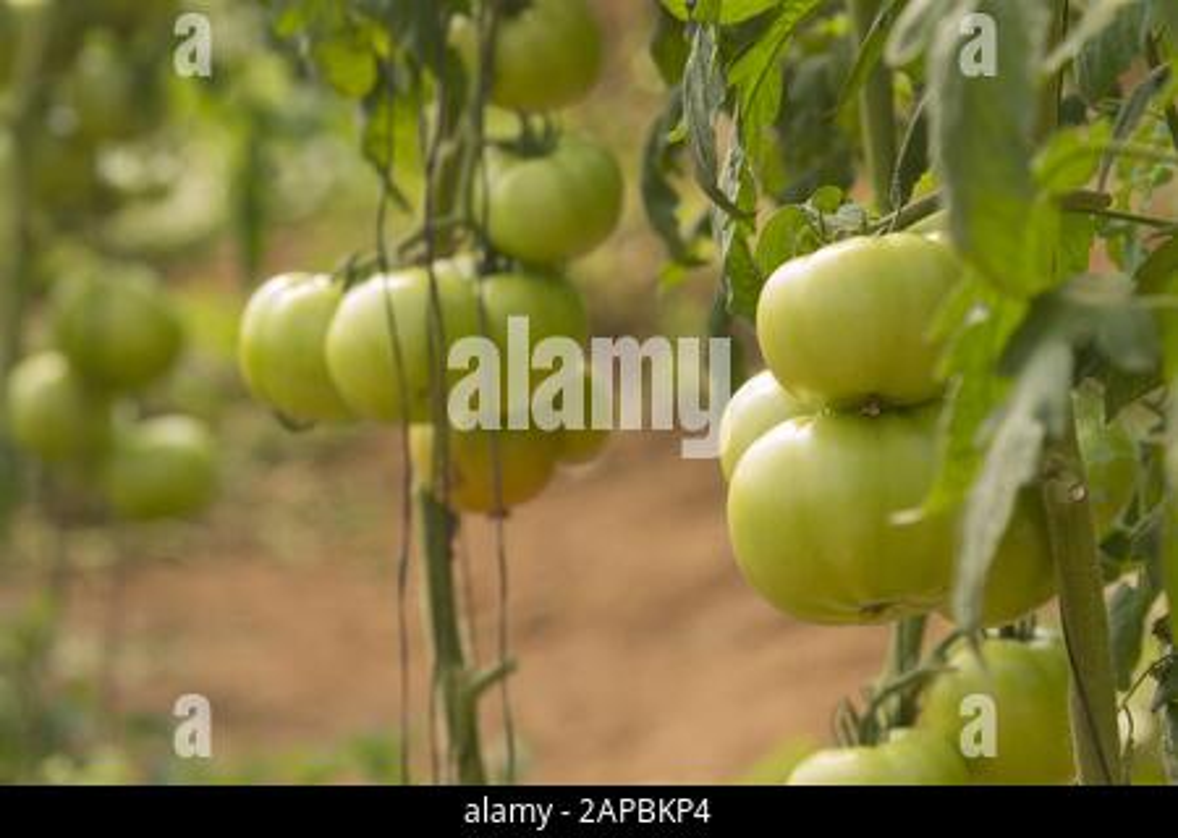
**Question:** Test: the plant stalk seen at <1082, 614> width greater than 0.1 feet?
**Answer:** No.

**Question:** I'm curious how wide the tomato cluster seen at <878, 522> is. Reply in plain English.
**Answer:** That'd be about 0.5 feet.

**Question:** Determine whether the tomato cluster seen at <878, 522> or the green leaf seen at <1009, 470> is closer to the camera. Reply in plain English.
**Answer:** The green leaf, it seems.

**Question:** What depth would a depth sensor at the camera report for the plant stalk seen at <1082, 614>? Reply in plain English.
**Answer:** The plant stalk seen at <1082, 614> sits about 4.1 feet away.

